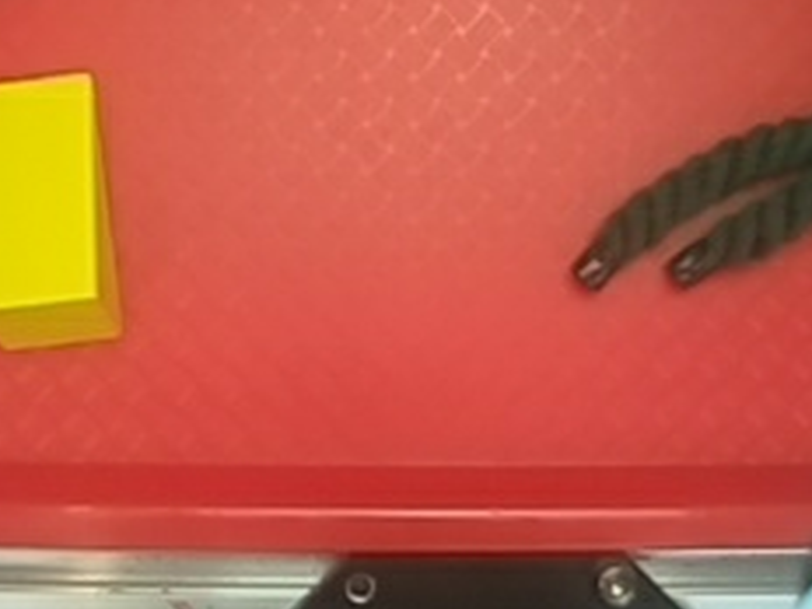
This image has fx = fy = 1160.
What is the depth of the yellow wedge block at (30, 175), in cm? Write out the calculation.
Physical span ~ 6.2 cm
Endpoints: (21, 82), (49, 346)
Span in pixels = sqrt((49 - 21)**2 + (346 - 82)**2) = 265 px
Distance = focal length * physical span / span in pixels = 1160 * 6.2 / 265 = 27.1 cm
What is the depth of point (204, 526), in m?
0.262
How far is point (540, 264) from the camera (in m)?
0.282
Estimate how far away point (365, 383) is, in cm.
27.9
